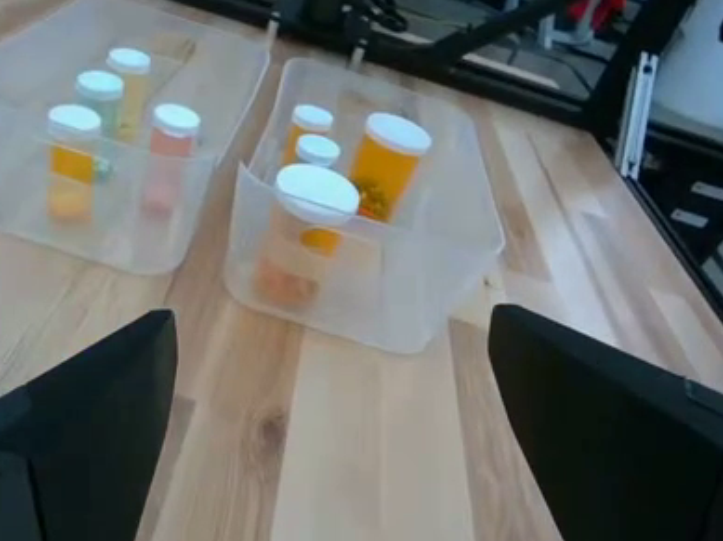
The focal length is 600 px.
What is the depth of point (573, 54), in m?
3.306
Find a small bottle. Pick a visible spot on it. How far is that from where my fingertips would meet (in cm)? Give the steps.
Where the fingertips would meet: pixel (331, 334), depth ≈ 11.0 cm
Small bottle: pixel (394, 145), depth ≈ 39.4 cm
Ahead = object depth − fingertip depth = 39.4 − 11.0 = 28.4 cm
Right of the fingertips ≈ 6.8 cm
Down from the fingertips ≈ -7.4 cm
Straight-line distance = √(ahead² + right² + down²) = √(28.4² + 6.8² + (-7.4)²) = 30.1 cm
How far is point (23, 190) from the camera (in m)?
0.307
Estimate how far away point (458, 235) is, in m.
0.372
